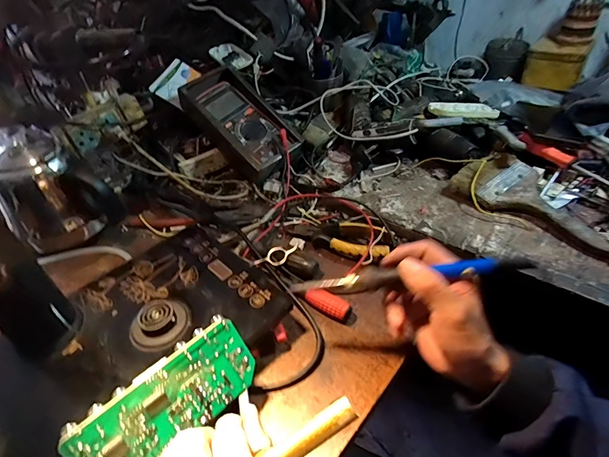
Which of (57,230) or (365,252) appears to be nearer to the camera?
(365,252)

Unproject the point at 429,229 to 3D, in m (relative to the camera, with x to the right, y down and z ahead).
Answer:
(0.167, 0.001, 0.492)

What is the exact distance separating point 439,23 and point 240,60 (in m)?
0.464

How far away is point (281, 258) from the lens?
47.5 centimetres

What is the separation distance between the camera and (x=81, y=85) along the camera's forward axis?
567 millimetres

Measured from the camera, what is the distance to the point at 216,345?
1.086 ft

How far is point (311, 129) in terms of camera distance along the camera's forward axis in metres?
0.688

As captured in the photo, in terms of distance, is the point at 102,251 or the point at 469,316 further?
the point at 102,251

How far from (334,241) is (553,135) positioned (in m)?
0.449

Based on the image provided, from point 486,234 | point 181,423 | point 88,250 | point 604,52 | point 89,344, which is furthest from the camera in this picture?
point 604,52

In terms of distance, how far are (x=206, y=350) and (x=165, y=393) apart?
4.6 centimetres

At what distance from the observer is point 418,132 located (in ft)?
1.893

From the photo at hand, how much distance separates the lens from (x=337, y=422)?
0.250 m

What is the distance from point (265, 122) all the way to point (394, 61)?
362mm

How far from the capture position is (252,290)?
0.413m

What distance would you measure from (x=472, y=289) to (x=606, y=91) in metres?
0.483

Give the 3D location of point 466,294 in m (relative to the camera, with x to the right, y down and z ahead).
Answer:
(0.143, 0.058, 0.326)

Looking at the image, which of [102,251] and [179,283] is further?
[102,251]

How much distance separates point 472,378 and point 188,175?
20.22 inches

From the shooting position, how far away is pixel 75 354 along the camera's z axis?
0.365 metres

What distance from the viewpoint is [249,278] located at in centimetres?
42.5

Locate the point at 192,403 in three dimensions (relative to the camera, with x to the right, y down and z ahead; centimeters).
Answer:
(-9.6, 15.0, 31.7)

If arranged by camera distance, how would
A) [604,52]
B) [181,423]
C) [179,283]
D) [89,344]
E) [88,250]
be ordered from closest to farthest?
[181,423] → [89,344] → [179,283] → [88,250] → [604,52]
